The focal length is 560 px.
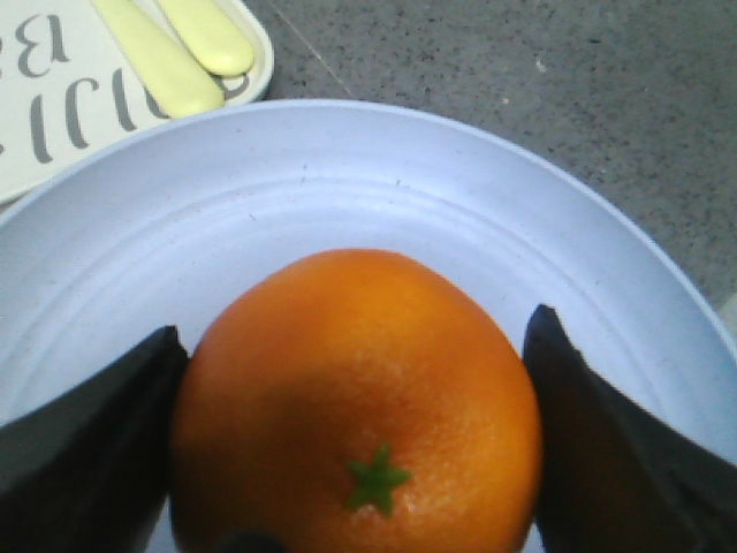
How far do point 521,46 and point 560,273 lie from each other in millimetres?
125

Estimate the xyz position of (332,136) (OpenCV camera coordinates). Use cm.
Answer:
(-1.2, -3.8, 18.7)

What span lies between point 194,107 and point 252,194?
4.3 cm

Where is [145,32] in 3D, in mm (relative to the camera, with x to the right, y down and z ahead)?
(-86, -83, 218)

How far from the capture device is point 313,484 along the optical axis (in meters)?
0.079

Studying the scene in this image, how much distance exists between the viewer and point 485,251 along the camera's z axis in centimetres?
19.2

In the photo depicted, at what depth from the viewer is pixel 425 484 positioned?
8.0 cm

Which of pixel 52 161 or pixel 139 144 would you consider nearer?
pixel 139 144

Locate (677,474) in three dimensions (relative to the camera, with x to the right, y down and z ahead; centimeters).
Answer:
(3.8, 2.8, 7.0)

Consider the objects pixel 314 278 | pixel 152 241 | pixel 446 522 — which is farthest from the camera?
pixel 152 241

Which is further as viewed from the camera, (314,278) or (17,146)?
(17,146)

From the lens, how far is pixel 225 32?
0.726 feet

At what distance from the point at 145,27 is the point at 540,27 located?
175 mm

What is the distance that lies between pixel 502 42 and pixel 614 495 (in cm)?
22.3

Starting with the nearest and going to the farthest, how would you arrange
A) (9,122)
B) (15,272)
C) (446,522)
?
(446,522)
(15,272)
(9,122)

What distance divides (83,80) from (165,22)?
4.0 centimetres

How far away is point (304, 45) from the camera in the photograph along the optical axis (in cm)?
23.9

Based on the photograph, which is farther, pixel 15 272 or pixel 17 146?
pixel 17 146

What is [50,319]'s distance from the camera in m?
0.154

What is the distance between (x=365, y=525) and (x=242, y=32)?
0.646ft

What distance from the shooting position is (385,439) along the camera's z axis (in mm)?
82

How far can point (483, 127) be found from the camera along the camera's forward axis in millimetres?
232

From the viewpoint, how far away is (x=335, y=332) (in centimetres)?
9.0
